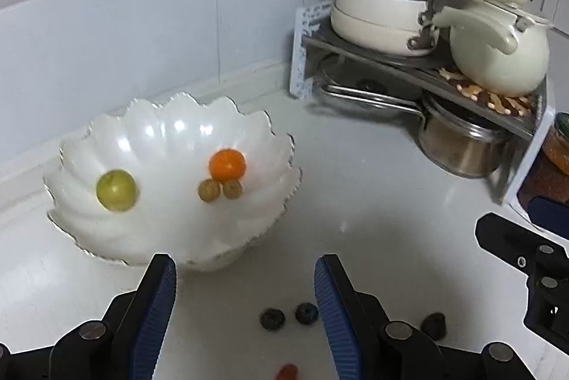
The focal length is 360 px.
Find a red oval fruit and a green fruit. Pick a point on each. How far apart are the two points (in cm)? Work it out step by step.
Red oval fruit: pixel (285, 379), depth ≈ 25.9 cm
Green fruit: pixel (116, 189), depth ≈ 38.1 cm
Offset across the image ≈ 23.2 cm
Depth offset = 38.1 − 25.9 = 12.2 cm
Total distance = √(offset across the image² + depth offset²) = √(23.2² + 12.2²) = 26.2 cm
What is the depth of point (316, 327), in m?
0.308
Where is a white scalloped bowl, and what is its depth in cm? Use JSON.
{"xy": [109, 230], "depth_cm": 38.0}
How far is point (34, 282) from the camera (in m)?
0.331
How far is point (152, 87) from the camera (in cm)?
49.7
